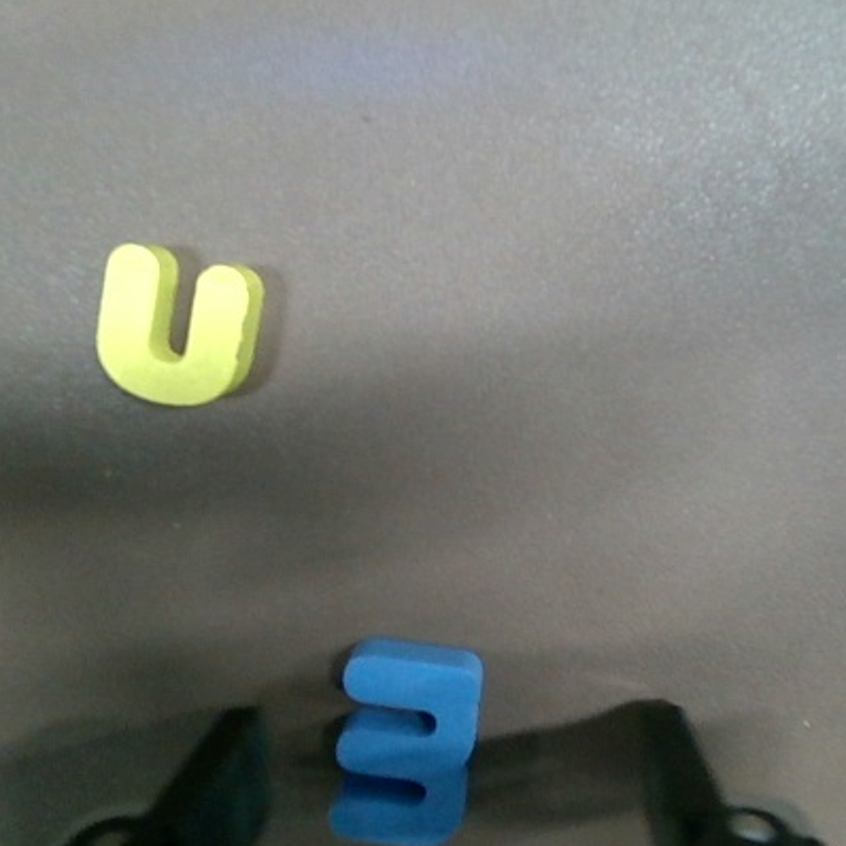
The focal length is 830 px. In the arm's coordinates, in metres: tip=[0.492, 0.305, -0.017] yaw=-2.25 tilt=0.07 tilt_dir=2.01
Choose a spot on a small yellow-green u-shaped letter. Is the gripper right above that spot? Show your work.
Small yellow-green u-shaped letter: pixel (137, 356)
Where the gripper would land: (453, 732)
Error right in the picture ≈ -0.048 m
Error up in the picture ≈ 0.077 m
Picture right, in the arm's axes = (cos(yaw), sin(yaw)) = (cos(-2.25), sin(-2.25)) = (-0.628, -0.778)
Picture up, in the arm's axes = (-sin(yaw), cos(yaw)) = (0.778, -0.628)
Move = error right * picture right + error up * picture up = -0.048 * (-0.628, -0.778) + 0.077 * (0.778, -0.628) = (0.090, -0.011) m
New position = tip + move = (0.492, 0.305) + (0.090, -0.011) = (0.582, 0.294) m
Length of the move = sqrt(0.090^2 + (-0.011)^2) = 0.091 m
Lined up (within 0.02 m)? 0.091 >= 0.02, so no
